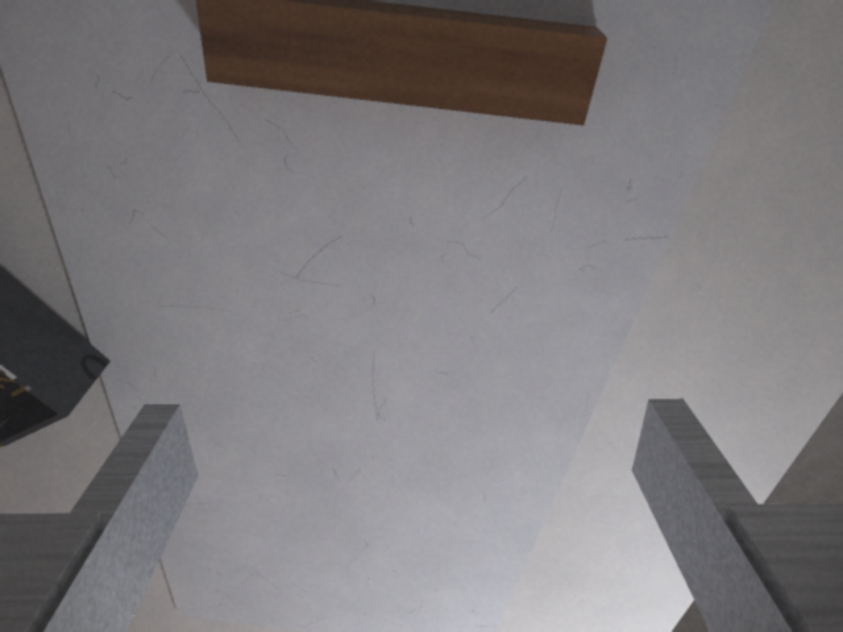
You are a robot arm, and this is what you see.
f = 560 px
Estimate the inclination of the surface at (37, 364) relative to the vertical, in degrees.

0 deg

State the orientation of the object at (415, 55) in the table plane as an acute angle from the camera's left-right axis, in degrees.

5 deg

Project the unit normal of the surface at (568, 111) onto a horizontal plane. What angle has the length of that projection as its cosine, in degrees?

90 deg

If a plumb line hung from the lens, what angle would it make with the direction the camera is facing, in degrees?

37 deg

